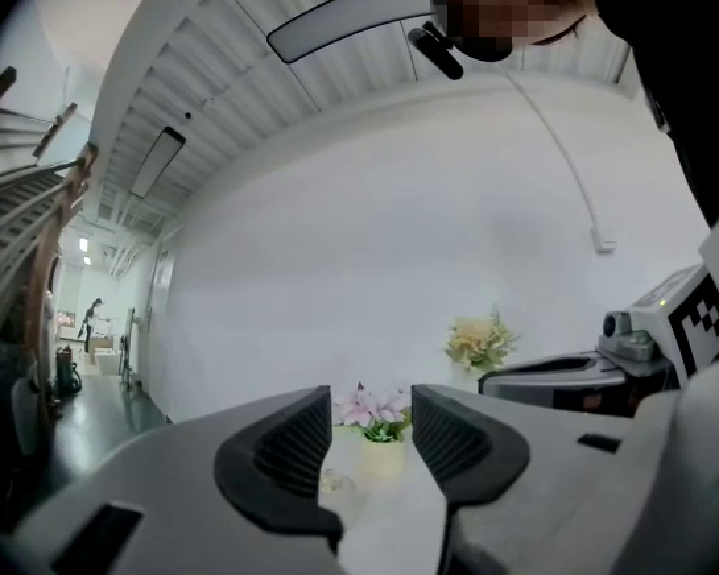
Query: how far is point <348, 114> from point <189, 317> in real life
Give it in inches. Leave out the unit.
Result: 74.4
Query: how far is point <304, 260> from point <449, 267> in real life
Give it in inches. Leave out the unit.
Result: 25.1
Query: how far is point <470, 147> from point <255, 362> in real life
Give it in inches. Leave out the unit.
Result: 57.1
Query: How far is point <470, 147> from where the picture was taken? Give it in inches. Leave out the unit.
Result: 27.8
Query: Depth reading at point <255, 362>? Give it in inches. Leave out the unit.
Result: 36.4
